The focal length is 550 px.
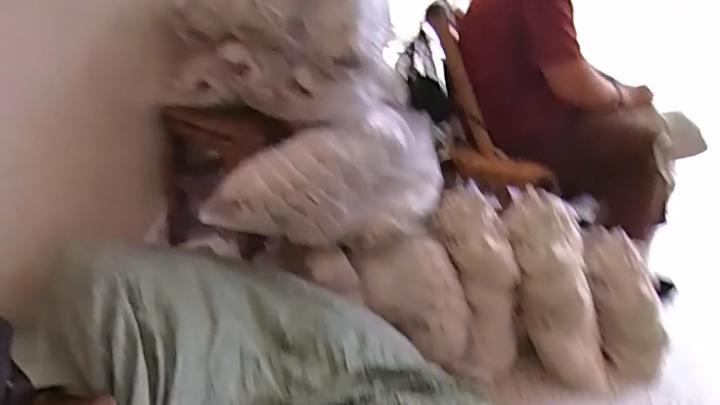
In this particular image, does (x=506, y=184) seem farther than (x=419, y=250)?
Yes

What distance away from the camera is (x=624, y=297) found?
1.29 m

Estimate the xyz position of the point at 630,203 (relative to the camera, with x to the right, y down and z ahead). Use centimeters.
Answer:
(78.0, 0.3, 160.2)

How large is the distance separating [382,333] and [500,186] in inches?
30.05

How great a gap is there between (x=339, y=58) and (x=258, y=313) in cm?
49.4

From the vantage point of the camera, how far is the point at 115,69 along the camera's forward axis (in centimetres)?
114.7

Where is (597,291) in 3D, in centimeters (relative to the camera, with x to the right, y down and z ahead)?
(56.7, 21.1, 132.3)

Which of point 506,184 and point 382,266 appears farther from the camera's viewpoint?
point 506,184

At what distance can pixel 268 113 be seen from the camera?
3.831ft

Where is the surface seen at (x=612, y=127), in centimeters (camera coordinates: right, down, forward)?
(70.4, -20.8, 154.3)

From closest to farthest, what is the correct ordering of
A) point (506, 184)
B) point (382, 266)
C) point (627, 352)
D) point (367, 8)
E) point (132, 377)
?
point (132, 377), point (367, 8), point (382, 266), point (627, 352), point (506, 184)

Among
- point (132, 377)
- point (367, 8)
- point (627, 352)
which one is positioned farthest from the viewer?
point (627, 352)

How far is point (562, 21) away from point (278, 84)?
0.79 meters

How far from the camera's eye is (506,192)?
162.8 centimetres

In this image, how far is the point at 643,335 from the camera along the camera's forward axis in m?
1.26

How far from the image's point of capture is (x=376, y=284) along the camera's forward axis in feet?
3.78

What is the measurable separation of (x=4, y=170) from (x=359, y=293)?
78.8 cm

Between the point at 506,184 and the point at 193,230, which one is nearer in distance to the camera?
the point at 193,230

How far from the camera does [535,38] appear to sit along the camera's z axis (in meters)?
1.47

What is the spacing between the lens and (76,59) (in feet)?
3.66

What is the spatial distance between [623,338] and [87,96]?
1.30 m

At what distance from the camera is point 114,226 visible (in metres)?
1.26

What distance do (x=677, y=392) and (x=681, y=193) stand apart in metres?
1.00
